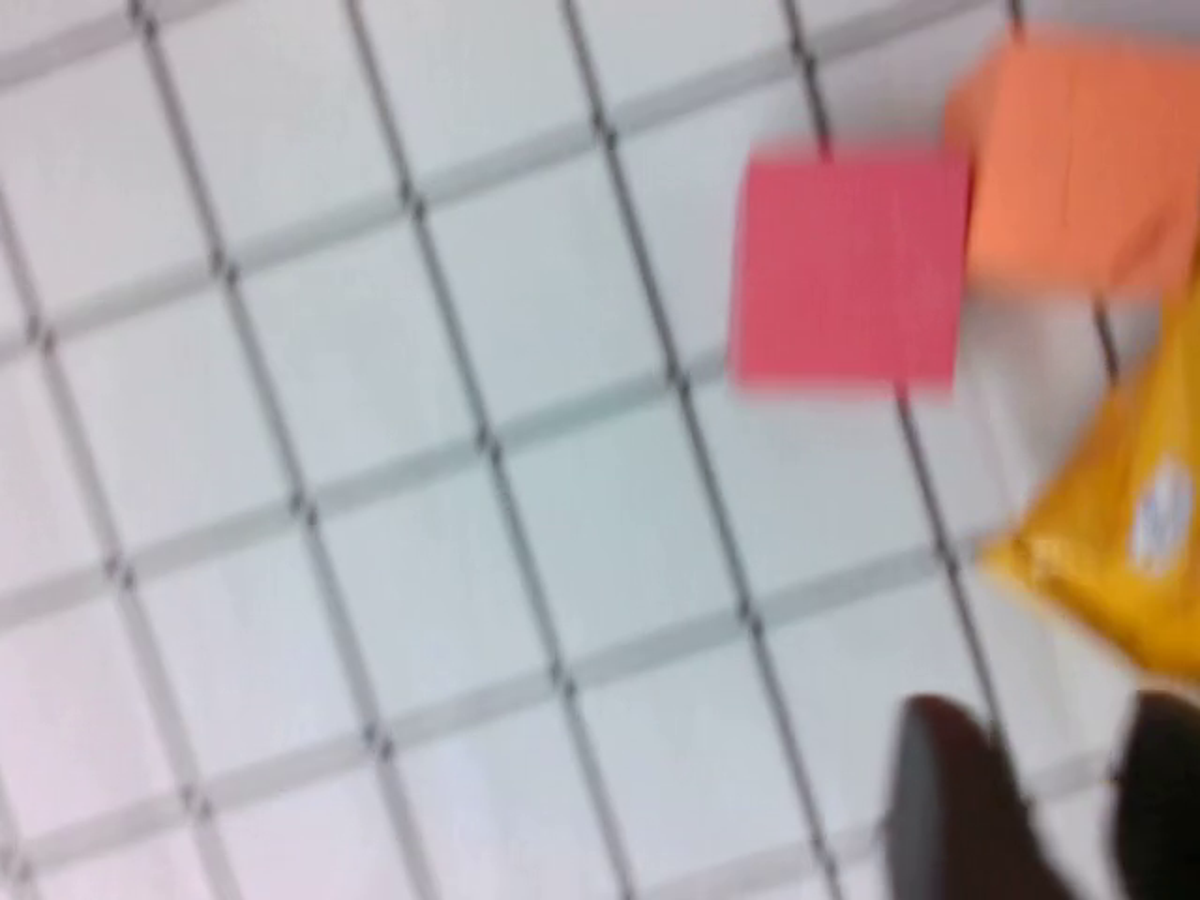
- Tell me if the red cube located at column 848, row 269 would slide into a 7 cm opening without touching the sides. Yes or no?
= yes
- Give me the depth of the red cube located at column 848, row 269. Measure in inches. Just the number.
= 7.4
